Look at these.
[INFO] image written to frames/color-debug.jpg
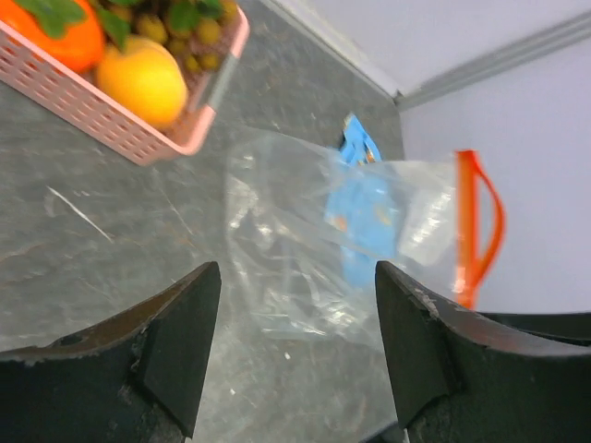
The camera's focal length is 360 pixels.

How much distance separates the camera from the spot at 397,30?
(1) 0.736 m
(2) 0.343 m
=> 1
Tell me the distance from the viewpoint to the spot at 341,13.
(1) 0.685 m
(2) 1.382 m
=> 1
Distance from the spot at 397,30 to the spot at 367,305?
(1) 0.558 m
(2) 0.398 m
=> 1
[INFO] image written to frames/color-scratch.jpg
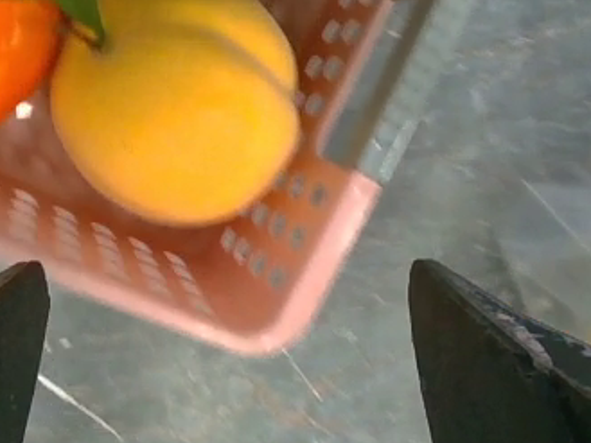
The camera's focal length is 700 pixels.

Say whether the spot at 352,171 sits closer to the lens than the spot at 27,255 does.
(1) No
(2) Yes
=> 1
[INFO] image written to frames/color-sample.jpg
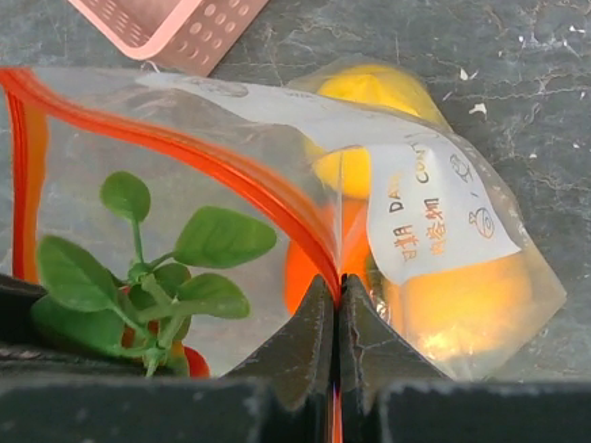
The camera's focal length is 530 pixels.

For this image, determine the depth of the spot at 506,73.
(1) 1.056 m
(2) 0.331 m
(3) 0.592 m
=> 2
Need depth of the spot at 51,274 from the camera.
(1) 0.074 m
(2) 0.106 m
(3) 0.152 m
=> 3
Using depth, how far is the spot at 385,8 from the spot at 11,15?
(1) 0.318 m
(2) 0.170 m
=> 1
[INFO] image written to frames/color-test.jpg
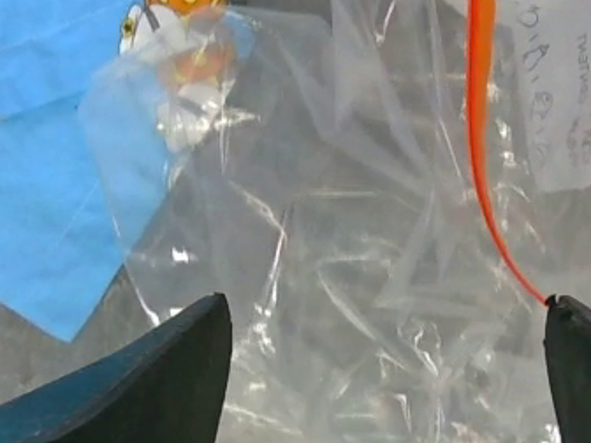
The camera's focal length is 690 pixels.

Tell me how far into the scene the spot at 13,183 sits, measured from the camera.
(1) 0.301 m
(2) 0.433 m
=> 1
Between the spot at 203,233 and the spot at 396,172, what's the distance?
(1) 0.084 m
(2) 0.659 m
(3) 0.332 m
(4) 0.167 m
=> 1
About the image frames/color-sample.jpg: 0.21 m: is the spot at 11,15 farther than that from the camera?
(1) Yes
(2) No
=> 1
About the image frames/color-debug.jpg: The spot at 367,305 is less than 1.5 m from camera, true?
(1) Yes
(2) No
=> 1
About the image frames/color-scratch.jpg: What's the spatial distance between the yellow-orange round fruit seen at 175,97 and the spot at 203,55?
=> 0.015 m.
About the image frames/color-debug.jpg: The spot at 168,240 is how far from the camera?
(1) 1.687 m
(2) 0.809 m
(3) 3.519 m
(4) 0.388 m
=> 4
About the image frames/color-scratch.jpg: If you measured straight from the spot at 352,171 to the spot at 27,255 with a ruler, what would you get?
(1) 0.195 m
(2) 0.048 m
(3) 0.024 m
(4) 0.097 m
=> 4
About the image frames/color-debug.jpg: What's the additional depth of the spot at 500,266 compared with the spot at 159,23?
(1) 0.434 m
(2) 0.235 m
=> 1
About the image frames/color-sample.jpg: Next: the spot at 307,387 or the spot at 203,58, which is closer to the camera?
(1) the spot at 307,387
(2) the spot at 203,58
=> 1
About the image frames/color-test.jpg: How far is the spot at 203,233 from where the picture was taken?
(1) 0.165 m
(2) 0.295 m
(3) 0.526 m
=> 2
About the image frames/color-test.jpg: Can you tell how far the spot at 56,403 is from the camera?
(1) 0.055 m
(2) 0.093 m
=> 2
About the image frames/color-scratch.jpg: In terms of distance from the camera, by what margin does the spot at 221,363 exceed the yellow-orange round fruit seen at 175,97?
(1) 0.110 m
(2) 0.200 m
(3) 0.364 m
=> 1
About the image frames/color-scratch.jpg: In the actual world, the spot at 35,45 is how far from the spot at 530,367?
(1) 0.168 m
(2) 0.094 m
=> 1
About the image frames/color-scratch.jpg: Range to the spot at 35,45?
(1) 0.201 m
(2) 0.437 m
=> 1
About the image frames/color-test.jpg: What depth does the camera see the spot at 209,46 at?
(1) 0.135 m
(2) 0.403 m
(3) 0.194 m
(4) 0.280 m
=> 4
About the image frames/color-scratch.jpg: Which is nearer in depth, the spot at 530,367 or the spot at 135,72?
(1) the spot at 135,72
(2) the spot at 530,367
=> 2
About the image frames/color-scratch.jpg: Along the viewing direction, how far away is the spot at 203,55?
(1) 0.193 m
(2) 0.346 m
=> 1
